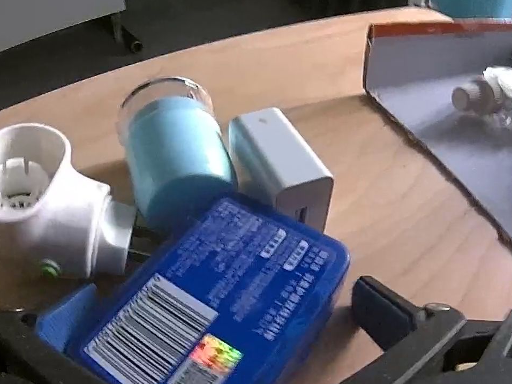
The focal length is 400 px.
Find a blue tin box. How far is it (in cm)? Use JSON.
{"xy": [218, 298], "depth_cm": 11.2}
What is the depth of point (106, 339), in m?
0.103
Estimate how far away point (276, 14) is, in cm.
130.6
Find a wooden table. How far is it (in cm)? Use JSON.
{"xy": [389, 202], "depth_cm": 18.1}
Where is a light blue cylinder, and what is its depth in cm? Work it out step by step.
Position in the image: (175, 153)
Endpoints: (128, 169), (222, 138)
Size in pixels = √((222 - 128)² + (169 - 138)²) = 99 px
True size ≈ 3.9 cm
Depth = focal length × true size / size in pixels = 400 × 3.9 / 99 = 15.8 cm
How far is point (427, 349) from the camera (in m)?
0.075
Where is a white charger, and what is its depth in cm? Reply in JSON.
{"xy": [282, 159], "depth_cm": 14.3}
